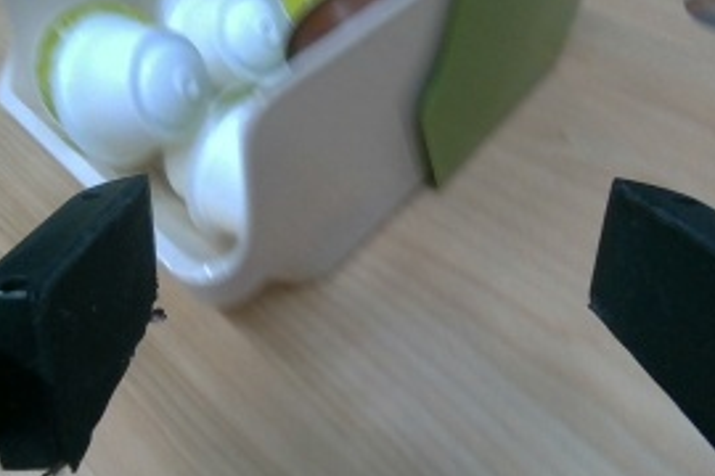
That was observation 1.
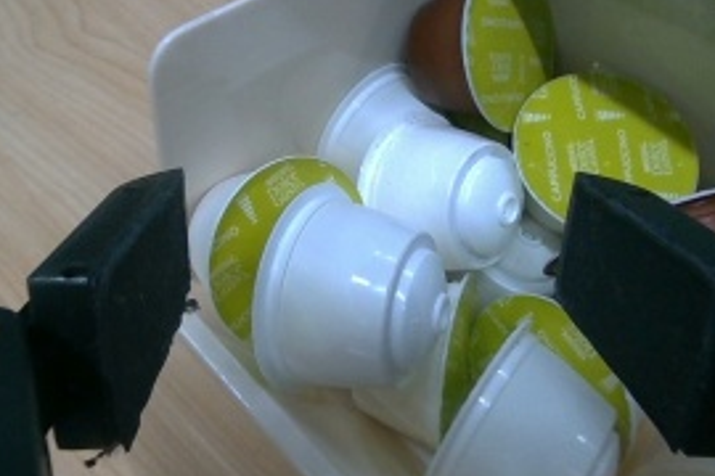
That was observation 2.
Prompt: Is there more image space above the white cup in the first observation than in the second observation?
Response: No.

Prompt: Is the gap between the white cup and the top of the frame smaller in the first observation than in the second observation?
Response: Yes.

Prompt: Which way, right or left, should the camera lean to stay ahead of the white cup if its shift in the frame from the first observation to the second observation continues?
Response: Right.

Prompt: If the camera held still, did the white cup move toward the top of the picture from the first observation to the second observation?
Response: No.

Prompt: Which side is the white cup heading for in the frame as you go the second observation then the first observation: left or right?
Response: Left.

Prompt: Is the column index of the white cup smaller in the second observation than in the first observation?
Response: No.

